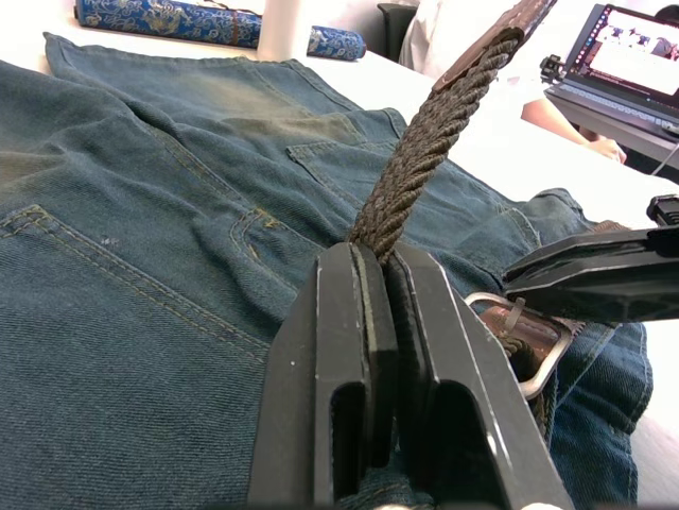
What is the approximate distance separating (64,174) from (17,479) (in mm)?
163

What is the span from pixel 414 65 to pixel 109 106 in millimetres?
748

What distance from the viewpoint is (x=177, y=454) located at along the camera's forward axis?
0.132 m

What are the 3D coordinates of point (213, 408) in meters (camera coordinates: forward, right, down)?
(0.148, -0.045, 0.057)

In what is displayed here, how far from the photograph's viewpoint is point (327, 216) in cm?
26.0

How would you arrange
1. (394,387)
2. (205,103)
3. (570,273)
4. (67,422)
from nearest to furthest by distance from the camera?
(394,387)
(67,422)
(570,273)
(205,103)

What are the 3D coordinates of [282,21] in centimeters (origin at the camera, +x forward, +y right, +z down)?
(52.2, -7.2, -29.2)

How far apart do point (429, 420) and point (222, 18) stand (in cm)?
60.6

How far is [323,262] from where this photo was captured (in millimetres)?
76

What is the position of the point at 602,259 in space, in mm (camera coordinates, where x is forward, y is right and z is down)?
(168, 108, 3)

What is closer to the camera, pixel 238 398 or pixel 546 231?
pixel 238 398

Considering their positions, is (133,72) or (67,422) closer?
(67,422)

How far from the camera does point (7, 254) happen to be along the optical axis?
0.580 ft

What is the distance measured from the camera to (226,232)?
0.739 ft

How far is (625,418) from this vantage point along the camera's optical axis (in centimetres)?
18.3

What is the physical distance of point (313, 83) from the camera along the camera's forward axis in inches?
19.81

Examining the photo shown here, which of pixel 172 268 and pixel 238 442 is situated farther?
pixel 172 268

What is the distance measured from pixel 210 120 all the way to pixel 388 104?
28.4cm

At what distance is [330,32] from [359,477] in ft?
2.252

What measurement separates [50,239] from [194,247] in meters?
0.064

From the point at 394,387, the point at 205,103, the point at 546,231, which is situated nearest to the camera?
the point at 394,387

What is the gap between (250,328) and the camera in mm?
183

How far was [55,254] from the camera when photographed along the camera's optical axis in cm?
18.5
